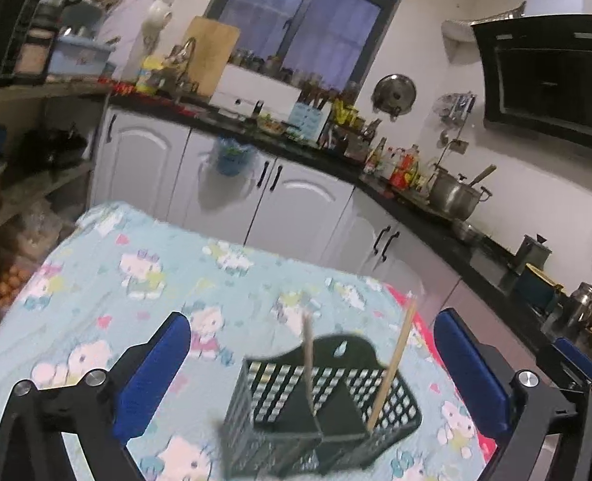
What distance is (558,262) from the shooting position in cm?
84.0

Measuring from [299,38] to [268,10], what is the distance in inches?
11.65

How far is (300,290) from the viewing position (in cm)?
60.7

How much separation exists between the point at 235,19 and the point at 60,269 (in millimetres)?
1898

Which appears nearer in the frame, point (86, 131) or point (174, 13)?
point (86, 131)

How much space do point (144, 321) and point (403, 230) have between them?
89.4 cm

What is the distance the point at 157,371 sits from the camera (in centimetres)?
8.2

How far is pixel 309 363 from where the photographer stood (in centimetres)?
25.0

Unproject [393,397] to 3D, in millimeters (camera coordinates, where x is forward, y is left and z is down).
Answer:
(291, -107, 176)

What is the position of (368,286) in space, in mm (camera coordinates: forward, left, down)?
(751, -185, 119)

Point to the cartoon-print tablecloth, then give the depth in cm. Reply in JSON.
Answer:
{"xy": [123, 286], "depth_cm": 41.0}

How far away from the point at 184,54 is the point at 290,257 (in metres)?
1.18

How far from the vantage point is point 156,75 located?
1.39m

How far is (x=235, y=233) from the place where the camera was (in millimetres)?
1461

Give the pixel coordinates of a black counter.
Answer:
[479,256]

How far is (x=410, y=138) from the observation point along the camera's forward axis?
1914 mm

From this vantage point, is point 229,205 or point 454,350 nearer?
point 454,350

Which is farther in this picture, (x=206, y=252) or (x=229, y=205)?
(x=229, y=205)

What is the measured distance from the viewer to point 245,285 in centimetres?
55.3

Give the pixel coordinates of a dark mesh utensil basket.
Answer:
(318,417)
